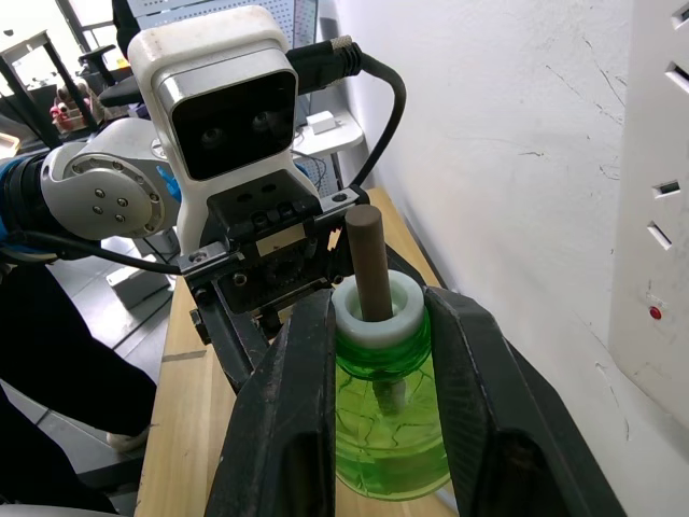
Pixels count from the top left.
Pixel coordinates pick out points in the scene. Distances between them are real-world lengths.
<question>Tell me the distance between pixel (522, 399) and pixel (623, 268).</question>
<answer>Roughly 0.103 metres in a straight line.</answer>
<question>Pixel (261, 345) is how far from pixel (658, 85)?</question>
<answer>0.131 metres</answer>
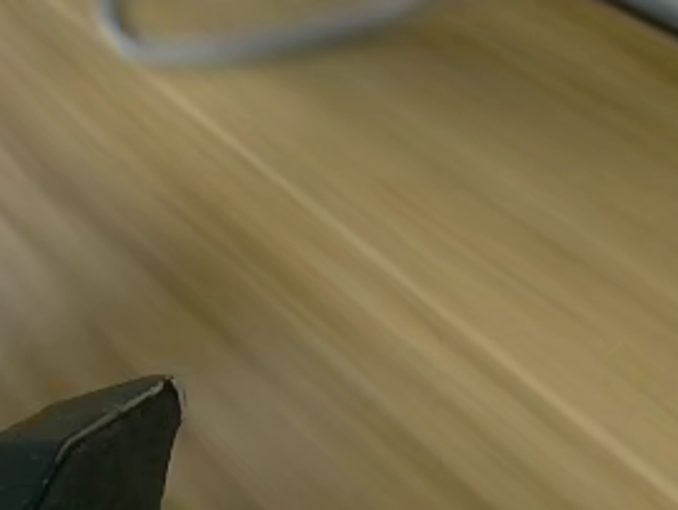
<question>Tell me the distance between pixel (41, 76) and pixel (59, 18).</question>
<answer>Roughly 0.028 metres in a straight line.</answer>
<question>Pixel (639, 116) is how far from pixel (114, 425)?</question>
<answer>0.234 metres</answer>
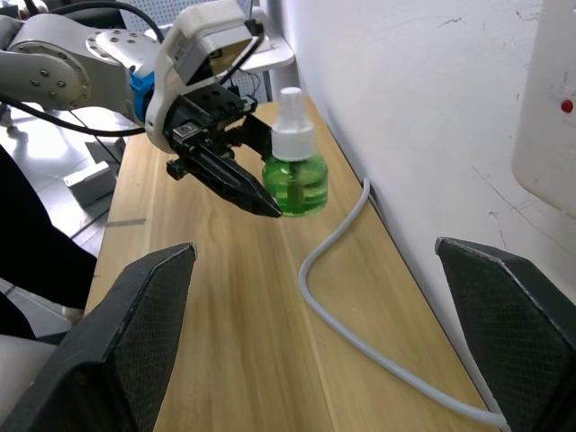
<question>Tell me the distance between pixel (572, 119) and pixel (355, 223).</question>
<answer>Roughly 0.258 metres in a straight line.</answer>
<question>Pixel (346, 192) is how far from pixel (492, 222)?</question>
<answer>0.204 metres</answer>
